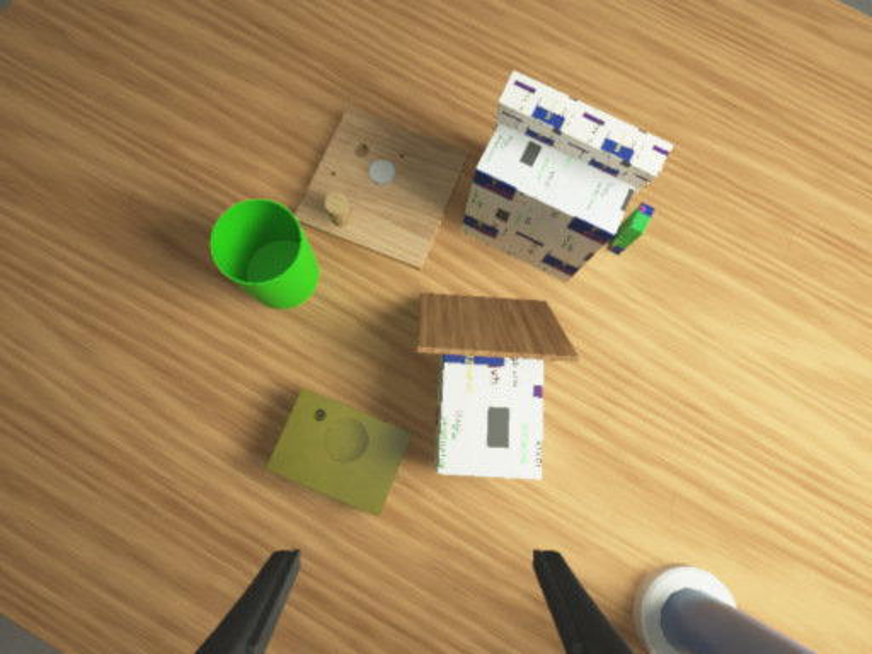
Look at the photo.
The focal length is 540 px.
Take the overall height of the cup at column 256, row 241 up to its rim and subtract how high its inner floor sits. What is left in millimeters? 93 millimetres.
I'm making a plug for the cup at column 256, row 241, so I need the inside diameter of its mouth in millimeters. 74 millimetres.
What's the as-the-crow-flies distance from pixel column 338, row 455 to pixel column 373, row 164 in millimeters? 294 millimetres.
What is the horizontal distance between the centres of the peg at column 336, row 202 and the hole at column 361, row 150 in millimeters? 77 millimetres.
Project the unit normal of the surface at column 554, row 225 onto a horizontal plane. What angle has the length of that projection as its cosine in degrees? 0 deg.
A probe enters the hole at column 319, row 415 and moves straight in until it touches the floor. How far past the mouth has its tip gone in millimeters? 11 millimetres.
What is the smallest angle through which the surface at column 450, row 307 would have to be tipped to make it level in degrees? 56 deg.
